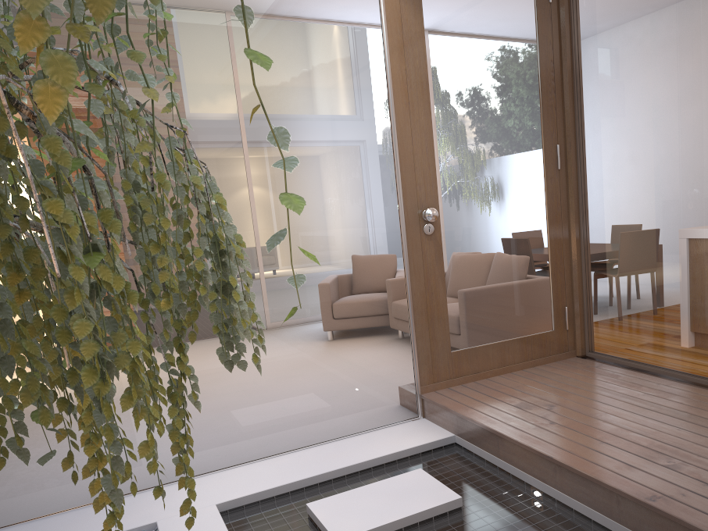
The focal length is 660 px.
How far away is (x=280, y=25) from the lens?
11.0ft

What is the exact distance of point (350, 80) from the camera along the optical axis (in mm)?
3465

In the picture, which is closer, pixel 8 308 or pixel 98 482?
pixel 8 308

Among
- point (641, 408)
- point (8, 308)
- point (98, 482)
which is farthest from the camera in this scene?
point (641, 408)

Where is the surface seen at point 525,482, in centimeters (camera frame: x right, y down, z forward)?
(72, 93, 268)

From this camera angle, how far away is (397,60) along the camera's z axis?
3525 millimetres

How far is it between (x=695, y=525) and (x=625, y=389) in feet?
4.83

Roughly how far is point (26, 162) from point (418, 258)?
2.89 meters

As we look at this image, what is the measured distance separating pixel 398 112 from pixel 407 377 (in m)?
1.40

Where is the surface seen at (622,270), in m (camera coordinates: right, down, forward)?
(1.50, 0.01, 3.56)

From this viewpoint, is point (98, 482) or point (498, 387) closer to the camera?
point (98, 482)

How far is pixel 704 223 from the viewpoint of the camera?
294cm

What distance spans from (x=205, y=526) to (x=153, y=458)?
2032 millimetres

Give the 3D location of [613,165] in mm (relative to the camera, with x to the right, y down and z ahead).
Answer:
(1426, -589, 3559)

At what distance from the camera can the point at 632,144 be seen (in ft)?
11.1

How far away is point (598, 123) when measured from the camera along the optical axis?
3654 mm

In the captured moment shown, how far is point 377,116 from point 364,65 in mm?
250

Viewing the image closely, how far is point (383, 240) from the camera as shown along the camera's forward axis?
3549 mm

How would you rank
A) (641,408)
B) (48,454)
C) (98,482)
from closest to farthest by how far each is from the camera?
(98,482) → (48,454) → (641,408)

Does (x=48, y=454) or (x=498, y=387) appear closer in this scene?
(x=48, y=454)

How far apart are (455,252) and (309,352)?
940 mm

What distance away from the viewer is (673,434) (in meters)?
2.44

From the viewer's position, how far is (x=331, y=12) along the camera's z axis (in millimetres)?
3426
